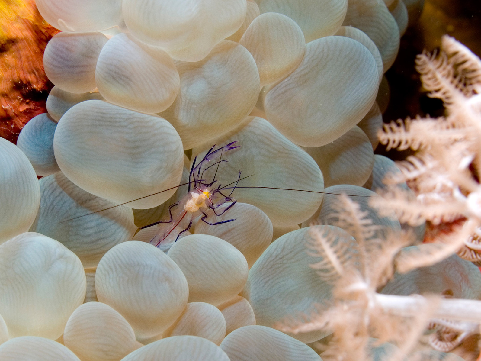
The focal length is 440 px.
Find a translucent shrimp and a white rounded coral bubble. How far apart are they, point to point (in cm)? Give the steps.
Translucent shrimp: at (200, 198), depth ≈ 9.6 cm
White rounded coral bubble: at (269, 172), depth ≈ 8.3 cm
Gap in the image plane ≈ 1.4 cm
Depth gap = 9.6 - 8.3 = 1.3 cm
Total distance = sqrt(gap in the image plane^2 + depth gap^2) = sqrt(1.4^2 + 1.3^2) = 1.9 cm
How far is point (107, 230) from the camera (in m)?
0.077
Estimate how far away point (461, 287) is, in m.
0.078
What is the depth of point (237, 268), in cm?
7.2
